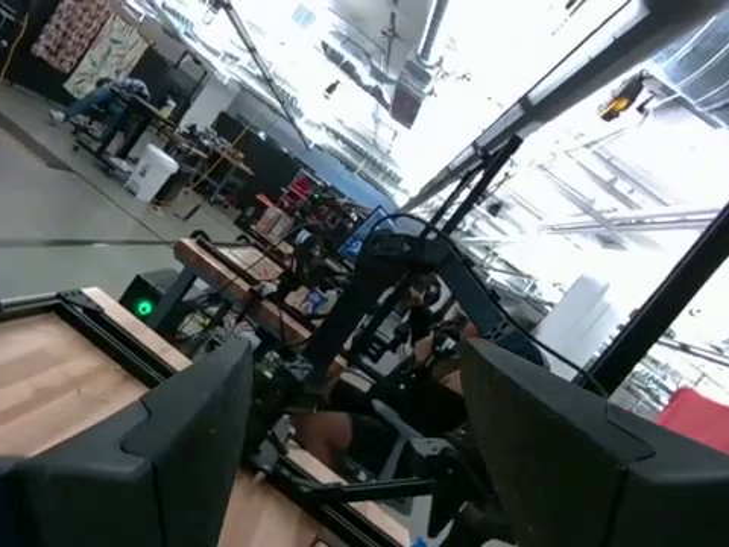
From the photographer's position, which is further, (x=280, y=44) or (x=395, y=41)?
(x=280, y=44)

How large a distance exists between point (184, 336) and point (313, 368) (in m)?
2.119

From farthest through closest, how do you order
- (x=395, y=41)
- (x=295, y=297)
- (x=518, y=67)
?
(x=395, y=41) > (x=518, y=67) > (x=295, y=297)

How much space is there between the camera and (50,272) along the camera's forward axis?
9.126 feet

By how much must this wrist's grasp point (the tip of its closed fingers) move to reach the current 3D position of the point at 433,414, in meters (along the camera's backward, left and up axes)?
(-1.994, -0.286, -0.572)

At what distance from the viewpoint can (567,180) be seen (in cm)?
479.7

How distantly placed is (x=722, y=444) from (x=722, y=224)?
9.205 ft

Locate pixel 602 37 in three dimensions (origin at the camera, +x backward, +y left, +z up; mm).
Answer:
(-1977, -908, 908)

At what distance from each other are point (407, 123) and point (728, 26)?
340.7 cm

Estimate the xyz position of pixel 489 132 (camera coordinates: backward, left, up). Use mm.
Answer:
(-3423, -837, 950)

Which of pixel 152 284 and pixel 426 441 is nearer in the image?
pixel 426 441

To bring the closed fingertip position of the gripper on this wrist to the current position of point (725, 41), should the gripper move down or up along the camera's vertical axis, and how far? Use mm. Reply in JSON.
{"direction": "up", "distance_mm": 968}

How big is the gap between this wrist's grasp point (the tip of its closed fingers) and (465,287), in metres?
0.577

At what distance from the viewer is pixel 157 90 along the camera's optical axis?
536.5cm

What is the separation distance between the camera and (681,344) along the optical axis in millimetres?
4589

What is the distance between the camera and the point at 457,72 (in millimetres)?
4320

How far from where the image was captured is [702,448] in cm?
6.7

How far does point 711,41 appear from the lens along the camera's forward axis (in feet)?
7.185

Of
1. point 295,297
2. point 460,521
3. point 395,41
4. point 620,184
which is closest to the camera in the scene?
point 460,521

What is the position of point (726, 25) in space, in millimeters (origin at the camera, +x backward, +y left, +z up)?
(-2097, -1435, 989)

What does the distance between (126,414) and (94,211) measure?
4.887m

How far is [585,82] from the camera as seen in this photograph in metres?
2.231

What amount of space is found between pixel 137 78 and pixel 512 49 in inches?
157.67

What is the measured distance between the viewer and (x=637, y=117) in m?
3.464

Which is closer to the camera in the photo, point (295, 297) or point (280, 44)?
point (295, 297)

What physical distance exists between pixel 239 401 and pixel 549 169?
17.392 feet

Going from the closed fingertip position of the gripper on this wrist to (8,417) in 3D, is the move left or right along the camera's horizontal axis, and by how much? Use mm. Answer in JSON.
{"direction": "left", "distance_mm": 389}
